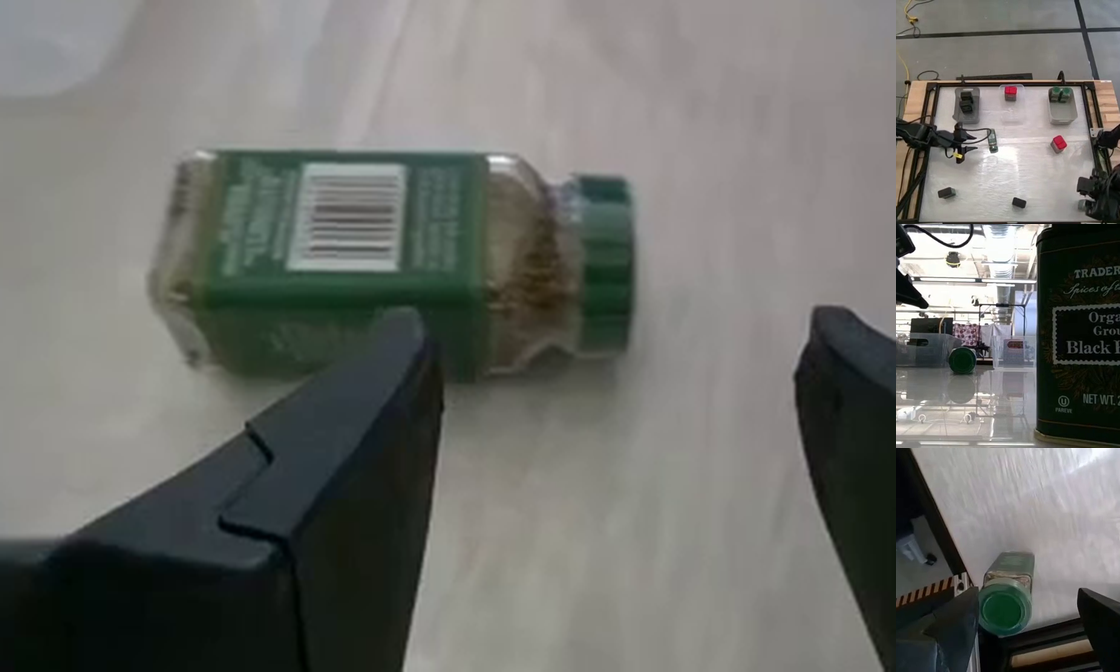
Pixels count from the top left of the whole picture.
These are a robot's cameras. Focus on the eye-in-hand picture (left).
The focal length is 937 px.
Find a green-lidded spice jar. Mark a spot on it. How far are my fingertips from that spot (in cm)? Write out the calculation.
Where the fingertips would meet: pixel (616, 362), depth ~ 11.0 cm
Green-lidded spice jar: pixel (393, 257), depth ~ 20.5 cm
Ahead = object depth - fingertip depth = 20.5 - 11.0 = 9.5 cm
Right of the fingertips ~ -4.0 cm
Down from the fingertips ~ -0.6 cm
Total distance = sqrt(ahead**2 + right**2 + down**2) = sqrt(9.5**2 + (-4.0)**2 + (-0.6)**2) = 10.3 cm
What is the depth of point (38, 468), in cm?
21.8
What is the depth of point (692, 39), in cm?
30.7
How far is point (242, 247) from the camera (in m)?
0.205
